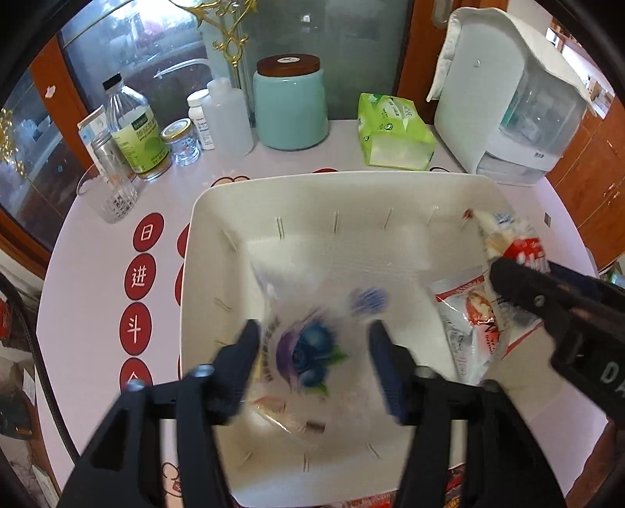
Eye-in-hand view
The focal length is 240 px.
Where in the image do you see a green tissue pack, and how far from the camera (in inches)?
(393,131), 10.5 inches
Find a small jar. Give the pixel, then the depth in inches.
(182,140), 11.5 inches
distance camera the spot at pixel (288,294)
9.3 inches
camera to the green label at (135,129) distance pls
9.1 inches
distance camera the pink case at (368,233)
I can't see the pink case here.
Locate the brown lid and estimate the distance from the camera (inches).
(288,66), 8.9 inches
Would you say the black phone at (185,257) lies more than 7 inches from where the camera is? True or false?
I don't see the black phone anywhere in the frame.
